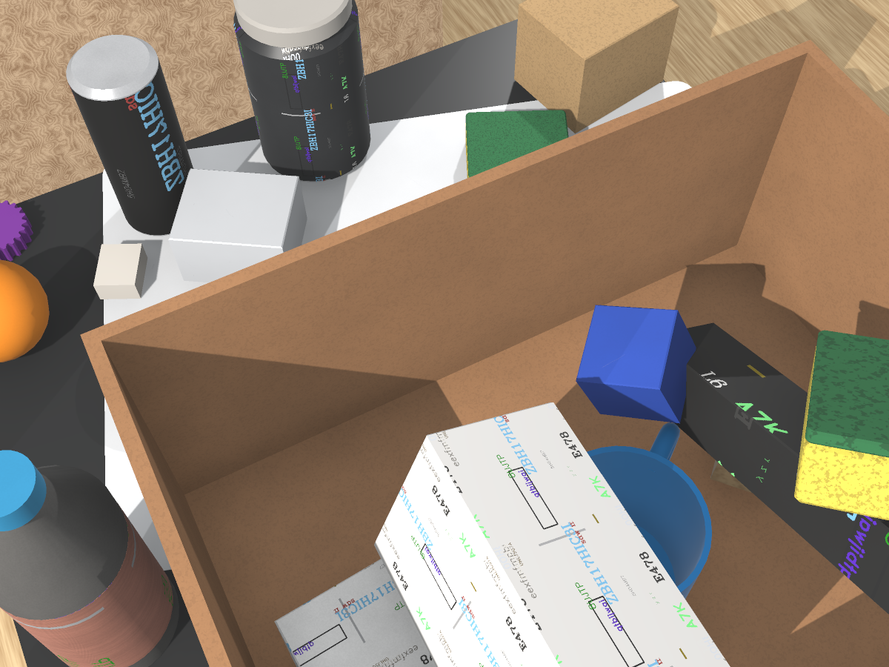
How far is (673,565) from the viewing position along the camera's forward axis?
1.871ft

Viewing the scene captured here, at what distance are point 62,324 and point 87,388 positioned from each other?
5.3cm

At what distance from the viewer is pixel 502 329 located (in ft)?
2.07

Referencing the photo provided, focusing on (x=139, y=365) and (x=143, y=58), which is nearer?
(x=139, y=365)

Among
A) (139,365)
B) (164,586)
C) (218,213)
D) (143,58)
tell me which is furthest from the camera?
(218,213)

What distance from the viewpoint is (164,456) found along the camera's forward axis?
562 mm

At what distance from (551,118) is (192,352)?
0.33 m

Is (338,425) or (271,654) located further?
(338,425)

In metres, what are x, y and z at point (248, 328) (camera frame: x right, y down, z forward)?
(-0.095, -0.002, 0.508)

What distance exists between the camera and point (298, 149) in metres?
0.70

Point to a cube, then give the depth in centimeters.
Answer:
(636,362), 51.4 centimeters

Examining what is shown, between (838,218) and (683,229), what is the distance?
0.09 m

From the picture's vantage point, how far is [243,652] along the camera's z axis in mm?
500

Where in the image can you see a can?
(132, 127)

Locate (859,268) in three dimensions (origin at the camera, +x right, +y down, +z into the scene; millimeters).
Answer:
(232, -36, 588)

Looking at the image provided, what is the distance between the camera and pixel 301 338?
1.761 feet

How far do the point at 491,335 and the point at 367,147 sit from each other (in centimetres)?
18.7

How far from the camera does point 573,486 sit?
441 mm

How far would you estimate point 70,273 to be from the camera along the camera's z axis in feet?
2.27
